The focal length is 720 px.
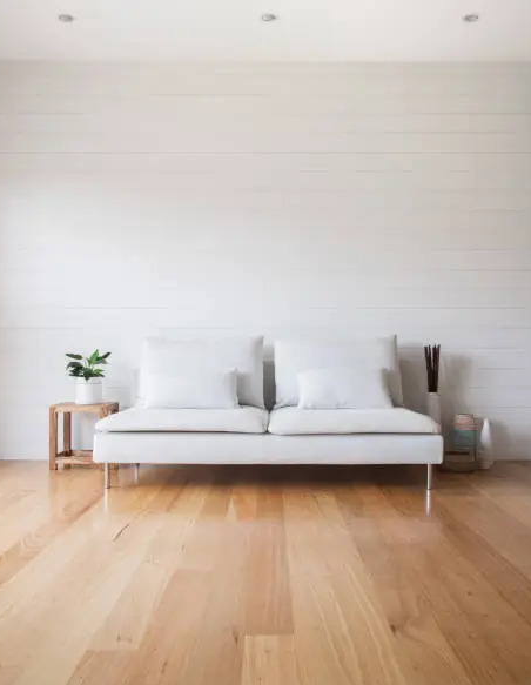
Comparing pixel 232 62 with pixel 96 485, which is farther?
pixel 232 62

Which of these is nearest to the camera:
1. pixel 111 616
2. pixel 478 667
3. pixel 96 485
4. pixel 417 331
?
pixel 478 667

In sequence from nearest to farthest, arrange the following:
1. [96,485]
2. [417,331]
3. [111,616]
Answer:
[111,616], [96,485], [417,331]

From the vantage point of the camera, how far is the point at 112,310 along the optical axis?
16.9ft

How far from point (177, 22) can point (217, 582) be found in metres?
3.53

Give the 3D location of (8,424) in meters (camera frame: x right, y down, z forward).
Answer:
(-1.83, 0.59, 5.14)

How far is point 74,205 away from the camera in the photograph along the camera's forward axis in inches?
203

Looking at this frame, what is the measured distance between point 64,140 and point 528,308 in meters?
3.54

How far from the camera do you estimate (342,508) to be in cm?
367

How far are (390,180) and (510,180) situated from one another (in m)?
0.86

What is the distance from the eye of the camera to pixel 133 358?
16.8 ft

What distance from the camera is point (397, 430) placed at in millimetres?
4065

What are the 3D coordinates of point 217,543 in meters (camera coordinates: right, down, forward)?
(-0.20, 0.83, 2.97)

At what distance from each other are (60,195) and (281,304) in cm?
177

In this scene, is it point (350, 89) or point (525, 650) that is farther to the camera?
point (350, 89)

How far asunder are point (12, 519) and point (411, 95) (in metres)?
3.88

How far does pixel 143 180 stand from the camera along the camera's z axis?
5177 millimetres

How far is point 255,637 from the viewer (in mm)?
1986

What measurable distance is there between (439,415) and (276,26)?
2766 mm

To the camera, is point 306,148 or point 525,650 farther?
point 306,148

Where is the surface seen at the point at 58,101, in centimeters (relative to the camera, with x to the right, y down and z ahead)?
(-149, -173, 517)

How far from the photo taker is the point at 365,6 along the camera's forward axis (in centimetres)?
432

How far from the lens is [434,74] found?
17.0ft
